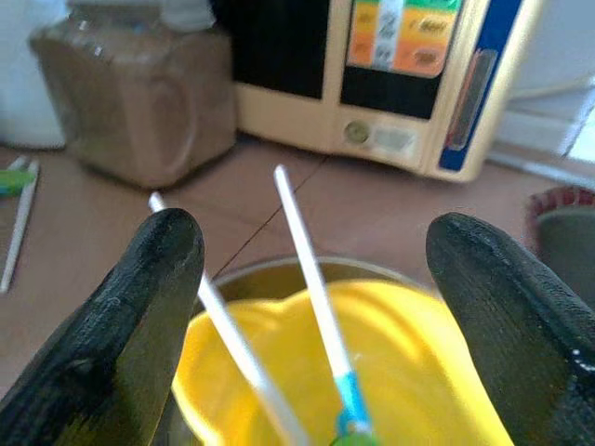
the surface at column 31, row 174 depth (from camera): 11.7 inches
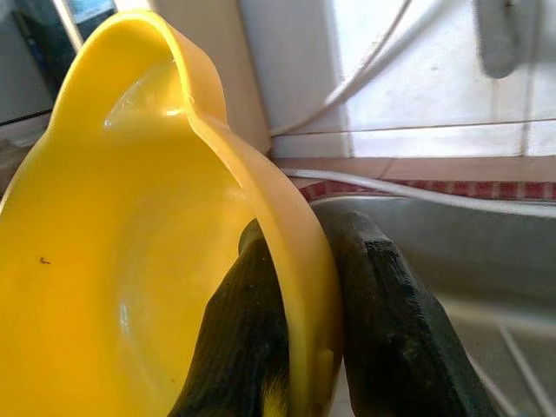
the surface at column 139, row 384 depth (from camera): 5.3 inches
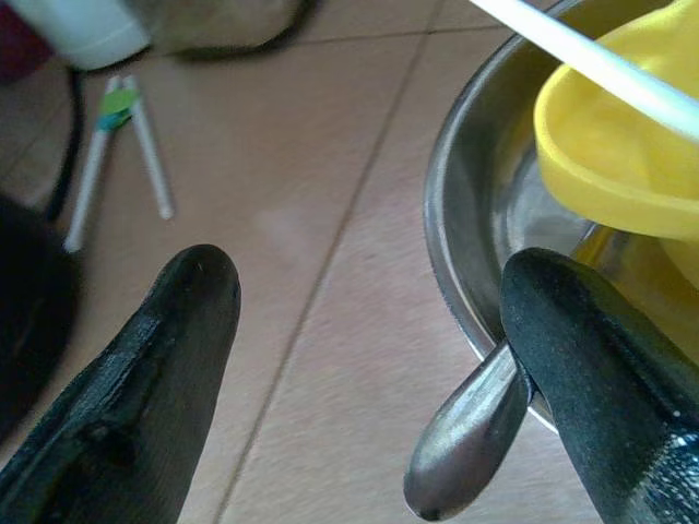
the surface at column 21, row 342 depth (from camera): 7.3 inches
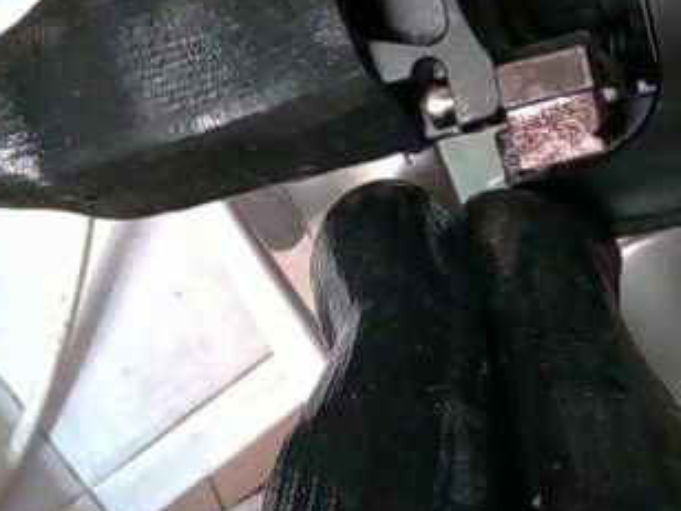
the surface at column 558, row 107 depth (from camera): 3.6 inches
